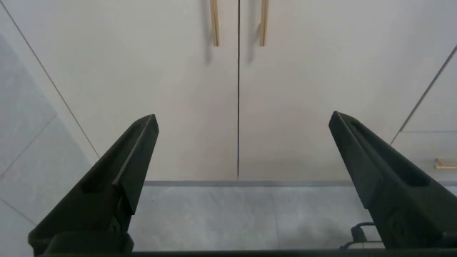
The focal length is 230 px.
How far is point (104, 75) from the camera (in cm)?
43.6
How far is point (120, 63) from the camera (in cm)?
41.9
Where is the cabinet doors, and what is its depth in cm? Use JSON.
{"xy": [300, 100], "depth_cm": 48.0}
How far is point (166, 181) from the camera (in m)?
0.769
